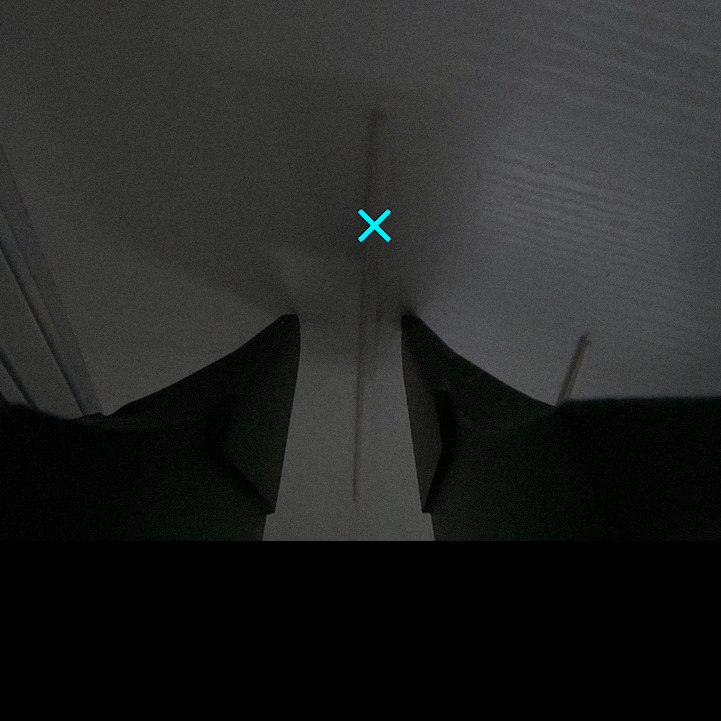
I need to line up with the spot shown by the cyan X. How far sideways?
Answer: For the spot shown by the cyan X: 0.3 inches right.
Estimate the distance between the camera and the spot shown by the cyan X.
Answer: Looks like 4.8 inches.
